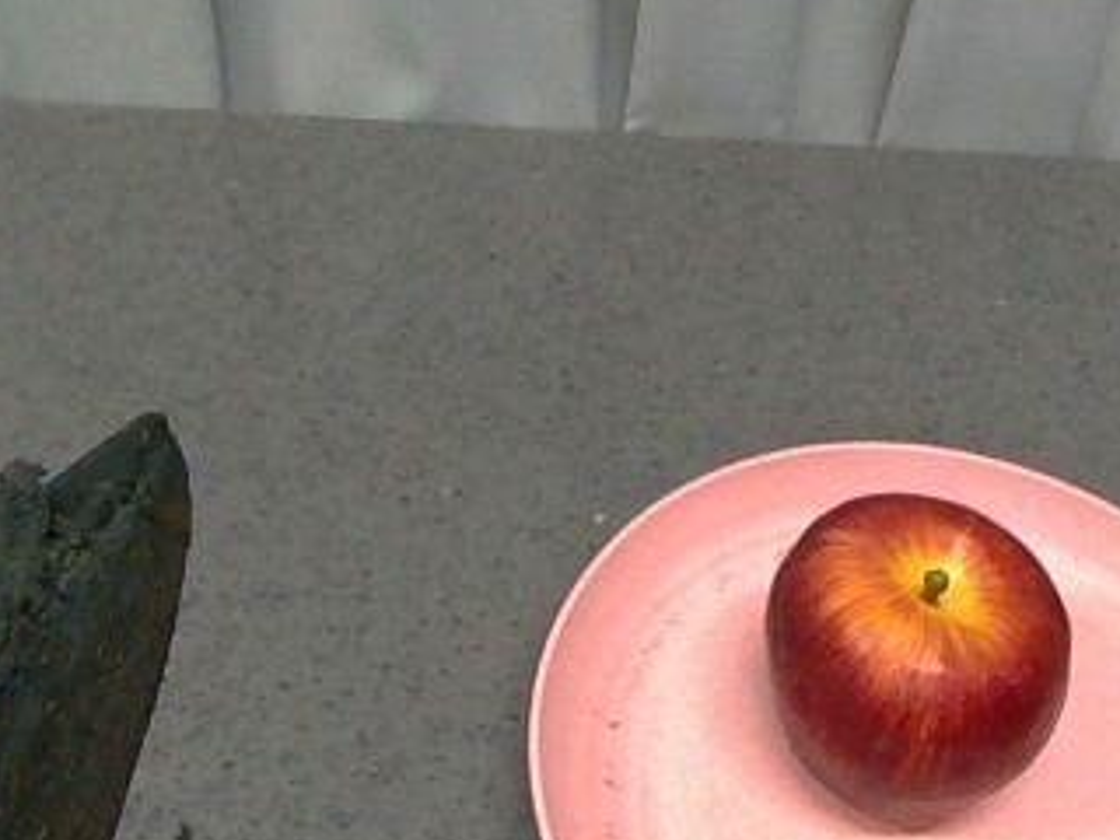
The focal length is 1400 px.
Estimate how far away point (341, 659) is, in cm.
42.4
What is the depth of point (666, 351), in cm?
55.9
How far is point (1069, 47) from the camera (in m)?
0.67
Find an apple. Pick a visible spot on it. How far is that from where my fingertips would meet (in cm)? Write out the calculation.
Where the fingertips would meet: at (769, 468), depth ~ 10.2 cm
Apple: at (915, 621), depth ~ 35.7 cm
Ahead = object depth - fingertip depth = 35.7 - 10.2 = 25.5 cm
Right of the fingertips ~ 6.3 cm
Down from the fingertips ~ 8.5 cm
Straight-line distance = sqrt(ahead**2 + right**2 + down**2) = sqrt(25.5**2 + 6.3**2 + 8.5**2) = 27.6 cm
